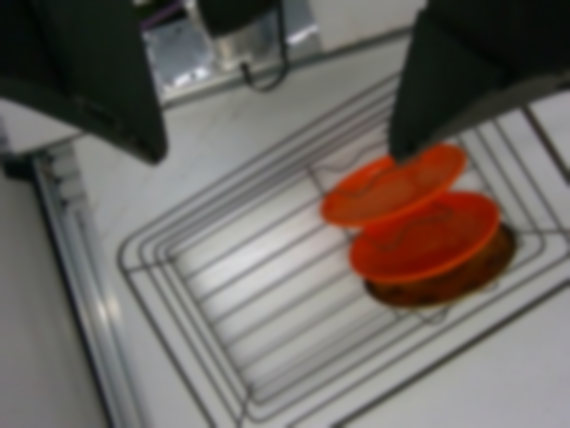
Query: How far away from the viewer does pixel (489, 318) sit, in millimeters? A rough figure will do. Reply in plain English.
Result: That's 458 millimeters.
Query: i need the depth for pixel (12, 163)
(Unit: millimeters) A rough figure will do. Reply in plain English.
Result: 457 millimeters or so.
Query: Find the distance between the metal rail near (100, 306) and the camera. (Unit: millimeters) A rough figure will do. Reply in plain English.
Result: 462 millimeters, roughly.
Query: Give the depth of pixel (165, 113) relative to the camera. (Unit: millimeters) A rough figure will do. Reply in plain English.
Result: I'd say 459 millimeters.
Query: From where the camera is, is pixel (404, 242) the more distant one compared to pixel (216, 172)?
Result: No.
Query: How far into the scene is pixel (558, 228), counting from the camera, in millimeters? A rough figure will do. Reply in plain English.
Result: I'd say 456 millimeters.
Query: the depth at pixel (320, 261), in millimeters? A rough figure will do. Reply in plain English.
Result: Depth: 455 millimeters.
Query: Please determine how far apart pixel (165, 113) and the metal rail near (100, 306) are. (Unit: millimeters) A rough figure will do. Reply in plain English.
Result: Roughly 252 millimeters.
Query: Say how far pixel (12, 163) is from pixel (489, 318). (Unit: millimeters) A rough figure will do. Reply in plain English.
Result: My estimate is 610 millimeters.
